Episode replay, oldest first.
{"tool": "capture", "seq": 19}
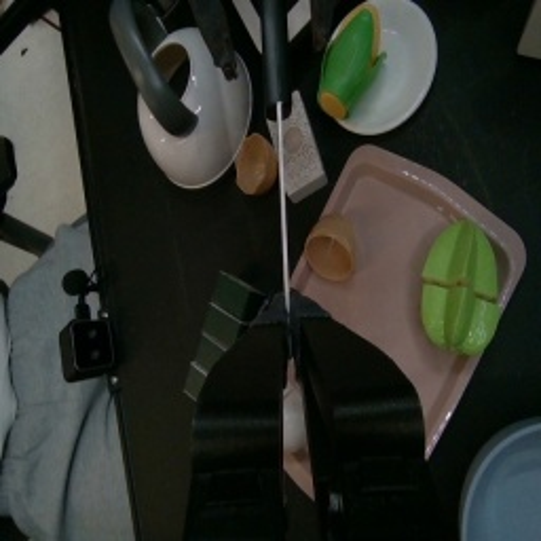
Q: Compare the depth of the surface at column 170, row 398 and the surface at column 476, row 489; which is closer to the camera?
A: the surface at column 476, row 489
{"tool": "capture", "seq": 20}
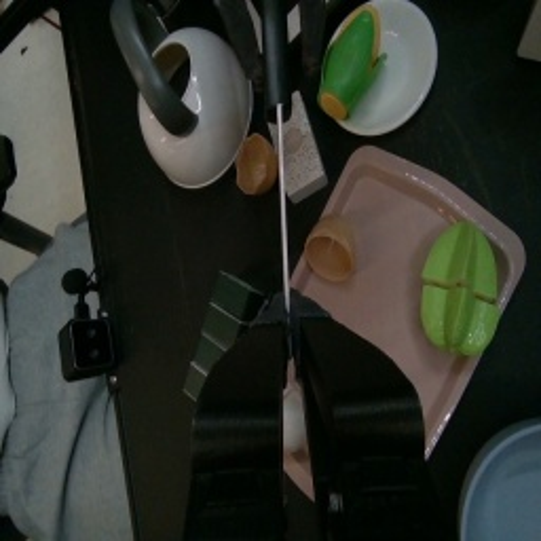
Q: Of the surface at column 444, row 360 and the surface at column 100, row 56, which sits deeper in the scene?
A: the surface at column 100, row 56
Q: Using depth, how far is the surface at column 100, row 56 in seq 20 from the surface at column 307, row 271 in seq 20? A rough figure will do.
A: 38 cm
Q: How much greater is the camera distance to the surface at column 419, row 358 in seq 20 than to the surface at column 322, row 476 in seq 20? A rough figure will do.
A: 15 cm
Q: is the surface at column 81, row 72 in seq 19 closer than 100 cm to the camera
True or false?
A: true
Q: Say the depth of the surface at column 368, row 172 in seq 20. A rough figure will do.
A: 27 cm
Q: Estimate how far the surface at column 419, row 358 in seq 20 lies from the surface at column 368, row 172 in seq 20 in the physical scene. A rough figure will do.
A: 12 cm
